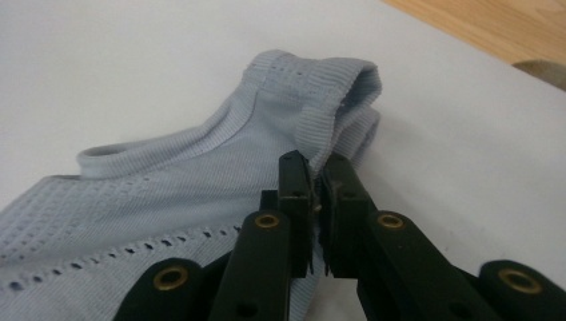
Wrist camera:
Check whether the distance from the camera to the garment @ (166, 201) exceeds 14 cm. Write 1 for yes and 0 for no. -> 0
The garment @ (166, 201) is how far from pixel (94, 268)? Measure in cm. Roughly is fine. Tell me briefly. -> Approximately 3 cm.
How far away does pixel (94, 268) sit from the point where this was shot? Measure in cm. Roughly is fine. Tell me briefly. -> I'd say 9 cm.
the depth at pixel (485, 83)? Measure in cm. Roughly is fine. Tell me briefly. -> Looks like 14 cm.
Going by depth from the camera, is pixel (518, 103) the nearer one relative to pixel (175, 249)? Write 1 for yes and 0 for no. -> 0
